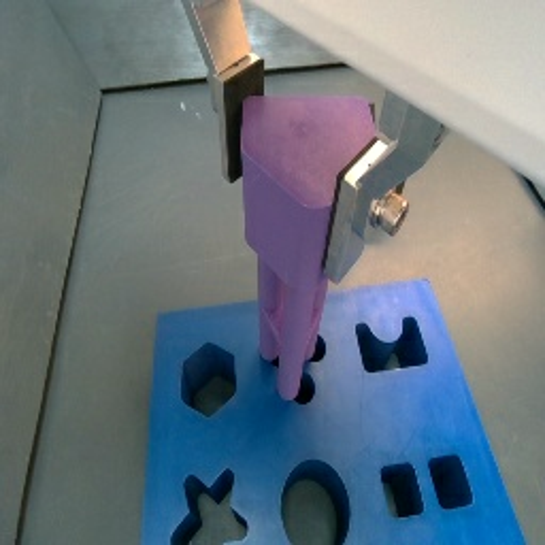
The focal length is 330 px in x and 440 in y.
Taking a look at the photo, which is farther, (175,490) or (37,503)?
(37,503)

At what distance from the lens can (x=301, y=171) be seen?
0.133 m

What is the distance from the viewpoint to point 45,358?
0.295 metres

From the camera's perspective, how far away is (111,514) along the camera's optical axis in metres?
0.249

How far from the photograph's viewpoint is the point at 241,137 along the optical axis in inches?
5.25

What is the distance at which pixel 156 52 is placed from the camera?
486mm

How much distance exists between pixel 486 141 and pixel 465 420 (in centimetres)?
21.1

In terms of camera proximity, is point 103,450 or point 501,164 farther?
point 501,164

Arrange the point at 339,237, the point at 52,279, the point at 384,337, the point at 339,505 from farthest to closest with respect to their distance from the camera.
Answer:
1. the point at 52,279
2. the point at 384,337
3. the point at 339,505
4. the point at 339,237

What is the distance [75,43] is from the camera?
1.542ft

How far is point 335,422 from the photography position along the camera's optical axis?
0.230 metres

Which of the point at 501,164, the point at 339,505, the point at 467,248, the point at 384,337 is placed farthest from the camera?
the point at 501,164

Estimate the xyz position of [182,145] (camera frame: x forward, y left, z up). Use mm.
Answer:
(436, 110, 127)

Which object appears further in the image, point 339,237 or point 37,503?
point 37,503

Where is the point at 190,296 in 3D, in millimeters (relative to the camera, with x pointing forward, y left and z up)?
(334, 76, -17)

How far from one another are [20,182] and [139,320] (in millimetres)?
162

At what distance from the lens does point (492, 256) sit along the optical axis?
13.94 inches

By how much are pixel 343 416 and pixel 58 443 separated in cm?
23.1

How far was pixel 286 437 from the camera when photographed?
0.225 m

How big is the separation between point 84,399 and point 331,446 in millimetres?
213

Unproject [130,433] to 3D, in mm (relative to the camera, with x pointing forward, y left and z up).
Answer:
(276, 112, -99)

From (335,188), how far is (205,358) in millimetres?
174
